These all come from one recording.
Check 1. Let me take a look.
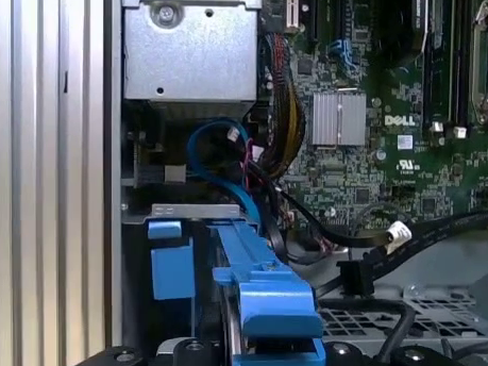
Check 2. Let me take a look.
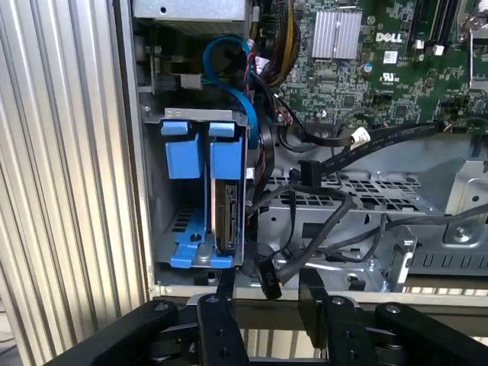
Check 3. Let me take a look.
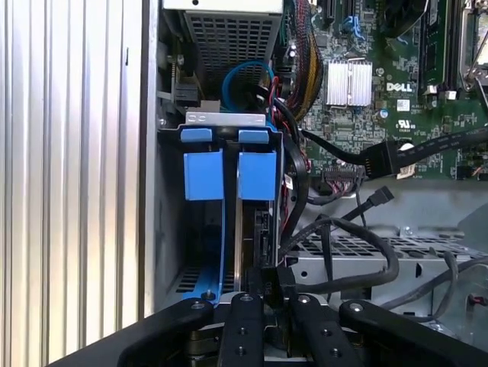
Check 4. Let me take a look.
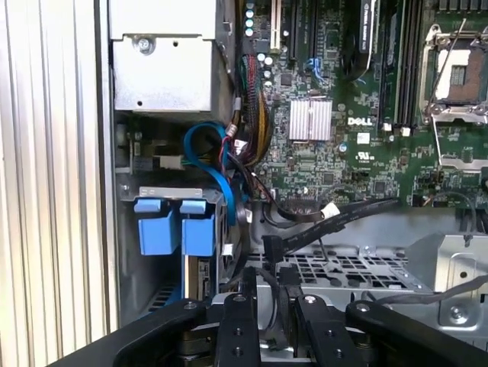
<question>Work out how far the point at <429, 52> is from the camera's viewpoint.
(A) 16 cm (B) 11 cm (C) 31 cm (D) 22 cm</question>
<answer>C</answer>
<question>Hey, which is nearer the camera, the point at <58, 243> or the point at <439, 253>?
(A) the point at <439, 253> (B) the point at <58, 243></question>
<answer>A</answer>
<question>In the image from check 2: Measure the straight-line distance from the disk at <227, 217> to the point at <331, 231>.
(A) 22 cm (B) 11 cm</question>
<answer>B</answer>
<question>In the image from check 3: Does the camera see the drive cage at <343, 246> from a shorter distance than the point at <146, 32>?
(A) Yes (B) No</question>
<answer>B</answer>
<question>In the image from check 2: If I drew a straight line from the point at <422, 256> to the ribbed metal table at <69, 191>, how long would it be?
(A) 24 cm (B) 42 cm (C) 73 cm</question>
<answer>B</answer>
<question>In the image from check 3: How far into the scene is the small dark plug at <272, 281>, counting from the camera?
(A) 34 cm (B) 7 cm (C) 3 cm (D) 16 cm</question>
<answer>D</answer>
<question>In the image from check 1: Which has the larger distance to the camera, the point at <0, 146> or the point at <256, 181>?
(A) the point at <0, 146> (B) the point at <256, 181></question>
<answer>A</answer>
